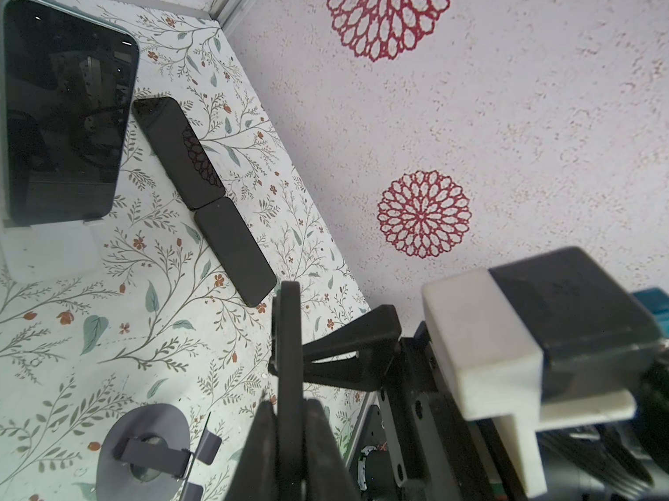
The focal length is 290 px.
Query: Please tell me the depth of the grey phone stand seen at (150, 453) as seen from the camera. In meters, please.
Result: I'd estimate 0.23 meters.
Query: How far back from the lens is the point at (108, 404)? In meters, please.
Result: About 0.24 meters from the camera.
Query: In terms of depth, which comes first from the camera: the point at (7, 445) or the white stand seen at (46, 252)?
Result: It's the point at (7, 445).
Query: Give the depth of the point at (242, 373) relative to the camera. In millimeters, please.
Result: The camera is 362 millimeters from the point at (242, 373).
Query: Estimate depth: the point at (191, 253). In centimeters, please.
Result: It's about 35 centimeters away.
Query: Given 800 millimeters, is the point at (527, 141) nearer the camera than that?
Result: yes
